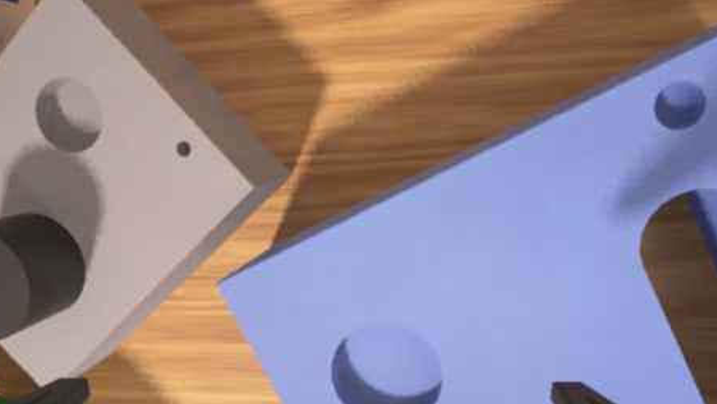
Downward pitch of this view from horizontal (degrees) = 77
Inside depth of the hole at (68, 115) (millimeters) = 7
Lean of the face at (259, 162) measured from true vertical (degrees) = 0
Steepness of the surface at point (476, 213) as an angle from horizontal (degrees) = 0
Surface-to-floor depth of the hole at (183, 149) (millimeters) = 4
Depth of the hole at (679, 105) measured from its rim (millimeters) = 6
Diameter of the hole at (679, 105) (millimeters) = 11
